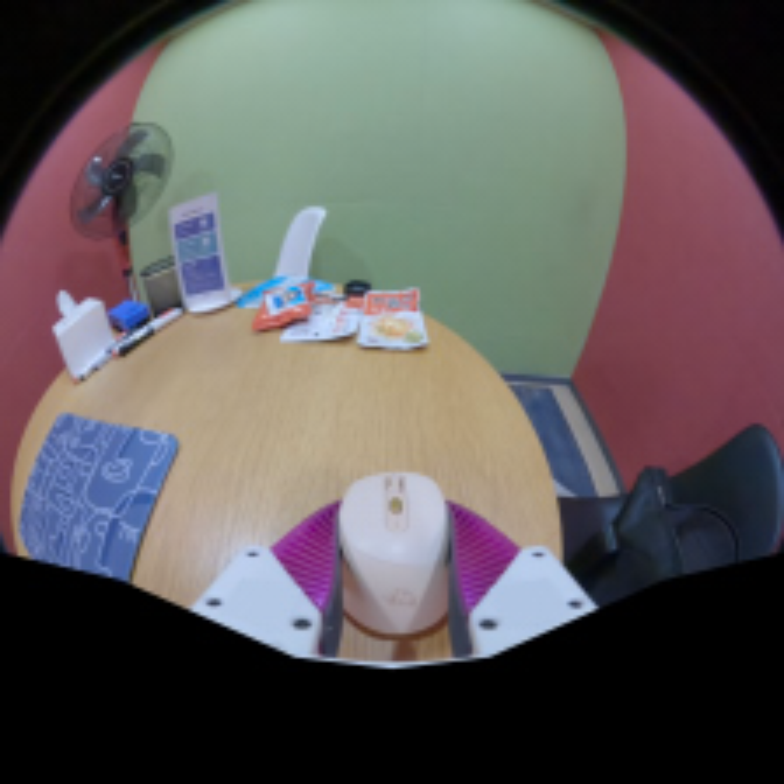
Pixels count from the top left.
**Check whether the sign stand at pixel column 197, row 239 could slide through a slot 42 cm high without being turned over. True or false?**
True.

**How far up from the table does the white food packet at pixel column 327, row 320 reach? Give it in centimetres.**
1.6 cm.

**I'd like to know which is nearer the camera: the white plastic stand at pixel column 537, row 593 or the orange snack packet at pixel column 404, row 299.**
The white plastic stand.

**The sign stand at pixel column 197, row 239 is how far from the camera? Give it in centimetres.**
36.9 cm.

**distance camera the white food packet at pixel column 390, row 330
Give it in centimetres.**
38.9 cm.

